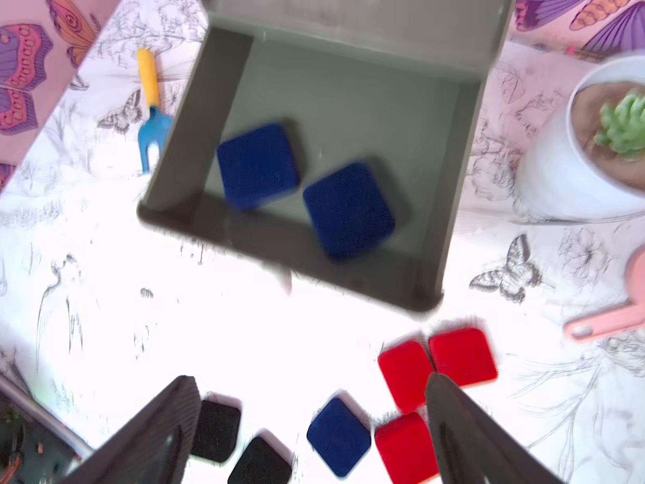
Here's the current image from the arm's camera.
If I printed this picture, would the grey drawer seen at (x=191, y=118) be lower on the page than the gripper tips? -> no
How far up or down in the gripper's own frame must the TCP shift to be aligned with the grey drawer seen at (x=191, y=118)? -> up 0.071 m
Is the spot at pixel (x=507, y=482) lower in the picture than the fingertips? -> yes
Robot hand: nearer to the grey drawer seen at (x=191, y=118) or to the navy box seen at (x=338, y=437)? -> the grey drawer
